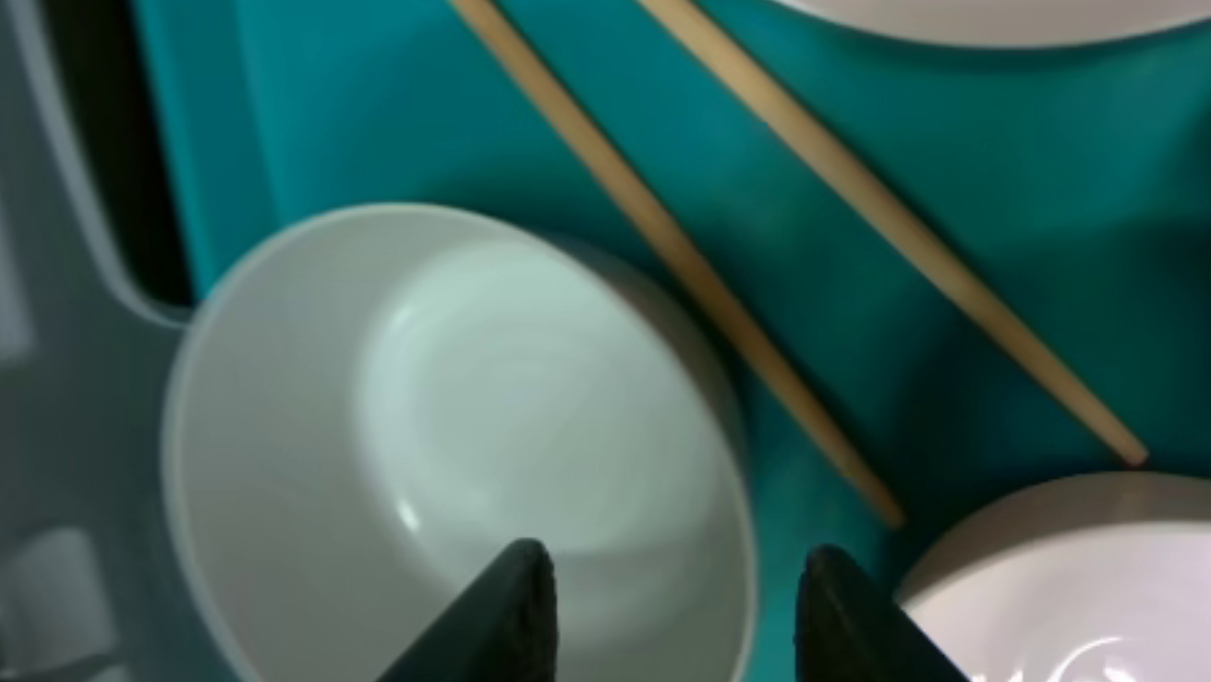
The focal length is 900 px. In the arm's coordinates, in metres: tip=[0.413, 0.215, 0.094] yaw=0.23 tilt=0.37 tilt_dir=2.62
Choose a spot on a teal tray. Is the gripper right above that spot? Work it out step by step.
Teal tray: pixel (342, 103)
Spot straight below the gripper: (800, 352)
Offset right in the picture ≈ -0.107 m
Offset up in the picture ≈ 0.050 m
Picture right, in the arm's axes = (cos(yaw), sin(yaw)) = (cos(0.23), sin(0.23)) = (0.974, 0.228)
Picture up, in the arm's axes = (-sin(yaw), cos(yaw)) = (-0.228, 0.974)
Move = offset right × picture right + offset up × picture up = -0.107 × (0.974, 0.228) + 0.050 × (-0.228, 0.974) = (-0.116, 0.024) m
Goal = tip + move = (0.413, 0.215) + (-0.116, 0.024) = (0.297, 0.239) m
Length of the move = √((-0.116)² + 0.024²) = 0.118 m
Lined up (within 0.02 m)? 0.118 ≥ 0.02, so no
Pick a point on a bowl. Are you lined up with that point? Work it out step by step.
Bowl: pixel (447, 395)
Spot straight below the gripper: (800, 352)
Offset right in the picture ≈ -0.081 m
Offset up in the picture ≈ -0.017 m
Picture right, in the arm's axes = (cos(yaw), sin(yaw)) = (cos(0.23), sin(0.23)) = (0.974, 0.228)
Picture up, in the arm's axes = (-sin(yaw), cos(yaw)) = (-0.228, 0.974)
Move = offset right × picture right + offset up × picture up = -0.081 × (0.974, 0.228) + (-0.017) × (-0.228, 0.974) = (-0.075, -0.035) m
Goal = tip + move = (0.413, 0.215) + (-0.075, -0.035) = (0.338, 0.180) m
Length of the move = √((-0.075)² + (-0.035)²) = 0.083 m
Lined up (within 0.02 m)? 0.083 ≥ 0.02, so no
